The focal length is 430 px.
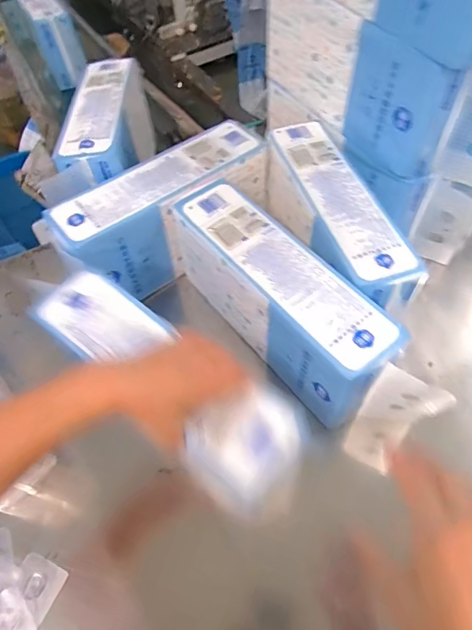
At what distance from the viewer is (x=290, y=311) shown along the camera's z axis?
0.46 m

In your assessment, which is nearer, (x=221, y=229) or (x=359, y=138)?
(x=221, y=229)

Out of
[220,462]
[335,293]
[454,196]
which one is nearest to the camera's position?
[220,462]

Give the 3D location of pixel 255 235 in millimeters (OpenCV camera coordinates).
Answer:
(24, -98, 525)

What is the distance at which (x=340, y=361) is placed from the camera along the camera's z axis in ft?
1.41

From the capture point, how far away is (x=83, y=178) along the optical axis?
58.8 centimetres

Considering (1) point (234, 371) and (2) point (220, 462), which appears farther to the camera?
(1) point (234, 371)

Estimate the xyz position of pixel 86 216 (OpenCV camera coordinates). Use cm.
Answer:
(-19.2, -12.6, 54.4)

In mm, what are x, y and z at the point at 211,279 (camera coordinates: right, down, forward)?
(-34, -49, 587)

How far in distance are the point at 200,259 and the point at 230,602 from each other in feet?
1.91

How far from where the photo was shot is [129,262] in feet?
1.92

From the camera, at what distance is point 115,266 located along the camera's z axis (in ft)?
1.87

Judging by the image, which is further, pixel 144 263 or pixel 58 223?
pixel 144 263

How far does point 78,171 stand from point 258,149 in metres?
0.26

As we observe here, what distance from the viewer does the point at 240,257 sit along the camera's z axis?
1.666 ft

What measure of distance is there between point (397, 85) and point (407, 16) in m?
0.07

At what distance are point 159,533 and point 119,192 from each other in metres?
0.54

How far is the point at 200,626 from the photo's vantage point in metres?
0.71

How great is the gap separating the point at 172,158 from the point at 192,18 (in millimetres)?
2223

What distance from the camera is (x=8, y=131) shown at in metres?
2.11

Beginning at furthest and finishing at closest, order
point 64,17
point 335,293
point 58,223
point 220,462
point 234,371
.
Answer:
1. point 64,17
2. point 58,223
3. point 335,293
4. point 234,371
5. point 220,462

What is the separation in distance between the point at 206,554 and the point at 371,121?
72.0cm

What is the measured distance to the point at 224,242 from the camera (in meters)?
0.52
